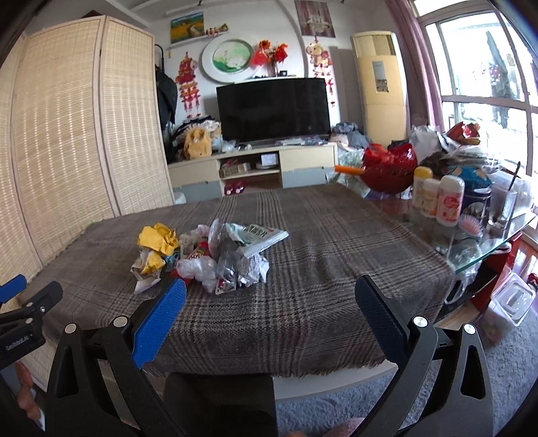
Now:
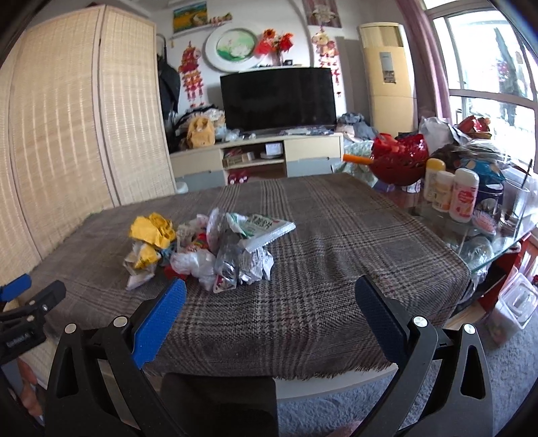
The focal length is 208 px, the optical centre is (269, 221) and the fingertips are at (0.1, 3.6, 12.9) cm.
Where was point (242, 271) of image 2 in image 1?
[240, 275]
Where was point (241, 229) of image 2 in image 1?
[239, 238]
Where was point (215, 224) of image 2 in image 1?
[215, 233]
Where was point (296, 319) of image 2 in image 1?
[289, 315]
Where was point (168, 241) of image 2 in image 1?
[173, 249]
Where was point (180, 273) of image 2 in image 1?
[184, 277]
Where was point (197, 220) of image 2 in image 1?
[198, 229]
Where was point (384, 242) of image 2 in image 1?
[371, 248]
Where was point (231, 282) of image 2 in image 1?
[231, 284]
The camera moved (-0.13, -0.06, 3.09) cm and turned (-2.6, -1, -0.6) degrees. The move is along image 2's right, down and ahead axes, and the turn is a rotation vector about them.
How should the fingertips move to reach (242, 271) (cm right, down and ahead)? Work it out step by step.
In image 1: (240, 275)
Lens distortion: small
Corrected for the turn = (240, 275) rotated by (2.6, 1, 0.6) degrees = (243, 265)
Disparity in y = 265 - 271 = -6 px, too small to triangulate
Depth ≈ 23.6 cm
Right of the camera = (x - centre x) * depth / focal length = (242 - 269) * 23.6 / 208 = -3.1 cm
Down from the camera = (y - centre y) * depth / focal length = (271 - 221) * 23.6 / 208 = 5.7 cm
From the fingertips = (right, down, depth) - fingertips = (-3.1, 5.7, 23.6) - (0.1, 3.6, 12.9) = (-3.2, 2.1, 10.7) cm
Between the fingers? no
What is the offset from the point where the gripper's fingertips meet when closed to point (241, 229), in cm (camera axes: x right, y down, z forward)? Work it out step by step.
In image 1: (239, 238)
Lens distortion: small
Corrected for the turn = (239, 238) rotated by (2.6, 1, 0.6) degrees = (243, 228)
Disparity in x = 243 - 241 = 2 px, too small to triangulate
Depth ≈ 26.1 cm
Right of the camera = (x - centre x) * depth / focal length = (241 - 269) * 26.1 / 208 = -3.5 cm
Down from the camera = (y - centre y) * depth / focal length = (229 - 221) * 26.1 / 208 = 1.0 cm
From the fingertips = (right, down, depth) - fingertips = (-3.5, 1.0, 26.1) - (0.1, 3.6, 12.9) = (-3.6, -2.6, 13.2) cm
Between the fingers? no
